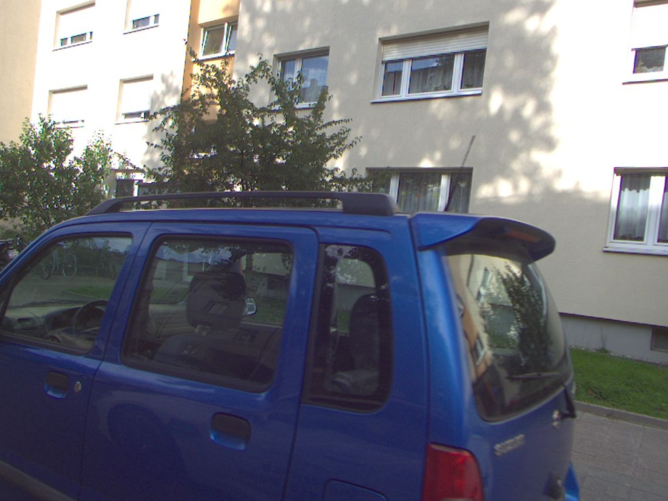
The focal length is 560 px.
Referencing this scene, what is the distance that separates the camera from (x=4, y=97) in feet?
65.9

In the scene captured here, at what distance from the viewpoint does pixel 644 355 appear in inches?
373

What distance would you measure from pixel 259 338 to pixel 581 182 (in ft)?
27.7

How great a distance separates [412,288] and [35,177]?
1671cm

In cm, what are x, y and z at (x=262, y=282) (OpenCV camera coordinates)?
(-27, 11, 207)

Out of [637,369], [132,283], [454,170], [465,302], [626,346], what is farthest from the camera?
[454,170]

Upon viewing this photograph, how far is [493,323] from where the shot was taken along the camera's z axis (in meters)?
1.68

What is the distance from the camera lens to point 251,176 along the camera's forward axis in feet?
34.0

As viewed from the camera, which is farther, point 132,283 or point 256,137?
point 256,137

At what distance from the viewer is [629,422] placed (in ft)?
20.3

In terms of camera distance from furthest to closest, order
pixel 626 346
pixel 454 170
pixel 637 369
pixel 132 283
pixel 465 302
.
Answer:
pixel 454 170, pixel 626 346, pixel 637 369, pixel 132 283, pixel 465 302

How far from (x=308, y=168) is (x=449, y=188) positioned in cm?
383

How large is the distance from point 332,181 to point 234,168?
1.82 metres

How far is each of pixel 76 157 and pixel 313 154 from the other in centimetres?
1310

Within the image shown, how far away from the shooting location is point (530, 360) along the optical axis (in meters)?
2.49

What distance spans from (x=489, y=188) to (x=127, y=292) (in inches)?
386

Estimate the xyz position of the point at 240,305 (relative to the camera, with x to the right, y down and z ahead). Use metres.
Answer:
(-0.38, 0.22, 2.28)

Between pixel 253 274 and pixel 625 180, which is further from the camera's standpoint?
pixel 625 180

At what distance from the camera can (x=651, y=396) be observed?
6.75m

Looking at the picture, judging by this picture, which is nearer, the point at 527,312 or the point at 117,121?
the point at 527,312

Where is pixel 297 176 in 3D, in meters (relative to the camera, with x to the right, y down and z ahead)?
(-0.64, -1.21, 9.75)

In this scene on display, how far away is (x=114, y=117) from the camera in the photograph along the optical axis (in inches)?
711

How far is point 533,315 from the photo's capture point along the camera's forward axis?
98.4 inches
